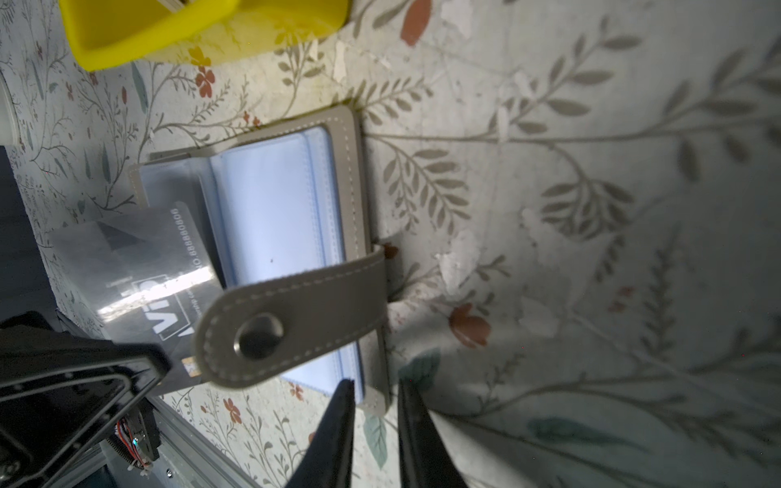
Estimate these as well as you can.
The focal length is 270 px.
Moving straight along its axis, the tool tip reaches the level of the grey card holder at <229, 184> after 2 in.
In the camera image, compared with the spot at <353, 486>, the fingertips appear higher.
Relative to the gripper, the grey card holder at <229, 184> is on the left.
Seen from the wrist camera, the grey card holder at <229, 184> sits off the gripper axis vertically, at 2 in up.
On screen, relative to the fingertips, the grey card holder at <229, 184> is higher.
